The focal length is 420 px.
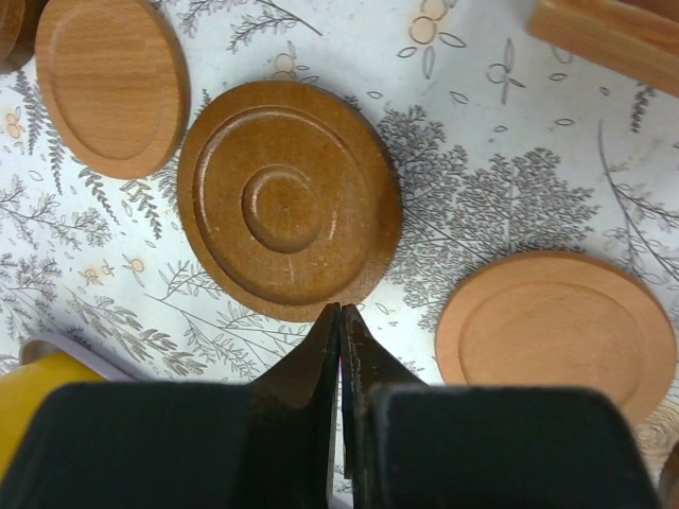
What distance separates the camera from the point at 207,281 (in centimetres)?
22.7

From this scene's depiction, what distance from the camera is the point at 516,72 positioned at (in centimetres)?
14.6

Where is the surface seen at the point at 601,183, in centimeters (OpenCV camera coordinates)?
(9.3, -2.7, 14.8)

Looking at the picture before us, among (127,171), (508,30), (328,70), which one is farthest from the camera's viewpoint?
(127,171)

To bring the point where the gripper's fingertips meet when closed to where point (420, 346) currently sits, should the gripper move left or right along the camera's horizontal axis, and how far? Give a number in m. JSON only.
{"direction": "right", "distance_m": 0.037}

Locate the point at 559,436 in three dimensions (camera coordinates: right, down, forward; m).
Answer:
(0.016, 0.013, 0.031)

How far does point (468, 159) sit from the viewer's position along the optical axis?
0.161m

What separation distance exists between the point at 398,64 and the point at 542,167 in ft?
0.219

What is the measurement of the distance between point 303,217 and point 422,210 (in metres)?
0.053

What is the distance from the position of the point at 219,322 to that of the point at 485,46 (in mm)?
187

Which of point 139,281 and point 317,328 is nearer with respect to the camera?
point 317,328

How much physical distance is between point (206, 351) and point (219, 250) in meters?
0.074

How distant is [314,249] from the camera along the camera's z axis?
0.189 m

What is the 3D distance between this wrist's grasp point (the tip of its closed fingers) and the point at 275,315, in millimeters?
65

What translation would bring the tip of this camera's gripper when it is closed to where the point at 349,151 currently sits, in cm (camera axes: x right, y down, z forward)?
(0.3, -6.2, 1.6)

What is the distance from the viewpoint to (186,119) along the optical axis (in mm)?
195

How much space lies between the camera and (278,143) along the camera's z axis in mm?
176

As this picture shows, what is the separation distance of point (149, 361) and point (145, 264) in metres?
0.070

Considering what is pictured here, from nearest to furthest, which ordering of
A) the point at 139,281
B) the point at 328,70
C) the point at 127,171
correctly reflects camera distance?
1. the point at 328,70
2. the point at 127,171
3. the point at 139,281

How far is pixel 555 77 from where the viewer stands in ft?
0.467

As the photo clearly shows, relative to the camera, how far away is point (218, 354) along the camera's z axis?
0.244 meters

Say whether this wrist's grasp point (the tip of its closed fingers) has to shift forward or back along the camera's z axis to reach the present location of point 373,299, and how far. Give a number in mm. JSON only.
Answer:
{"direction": "forward", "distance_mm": 47}

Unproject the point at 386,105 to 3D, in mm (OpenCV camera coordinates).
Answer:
(17, -61, 164)

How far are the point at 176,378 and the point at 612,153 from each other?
0.259 m

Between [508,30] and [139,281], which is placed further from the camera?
[139,281]

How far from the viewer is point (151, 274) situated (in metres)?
0.240

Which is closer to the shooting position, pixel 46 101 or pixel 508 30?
pixel 508 30
